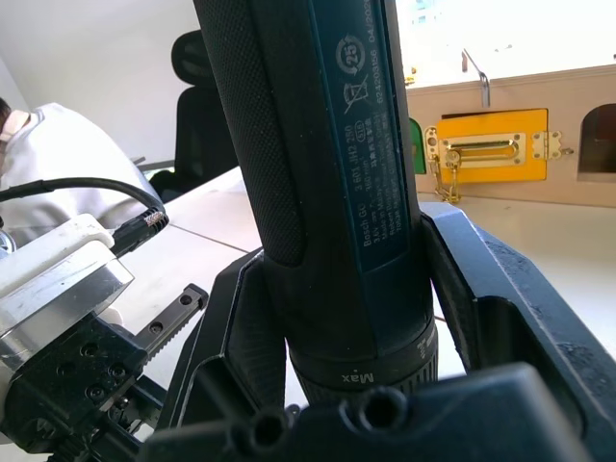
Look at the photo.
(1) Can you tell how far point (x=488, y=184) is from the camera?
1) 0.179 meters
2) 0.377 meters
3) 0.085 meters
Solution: 2
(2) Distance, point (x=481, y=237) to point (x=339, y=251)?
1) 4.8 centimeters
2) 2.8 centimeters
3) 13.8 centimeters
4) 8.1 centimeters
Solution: 2
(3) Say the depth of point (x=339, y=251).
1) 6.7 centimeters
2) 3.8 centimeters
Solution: 1
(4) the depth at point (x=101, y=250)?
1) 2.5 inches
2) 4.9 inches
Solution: 2
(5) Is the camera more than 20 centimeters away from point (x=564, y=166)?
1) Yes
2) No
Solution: 1
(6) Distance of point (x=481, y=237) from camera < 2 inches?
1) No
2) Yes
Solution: 1
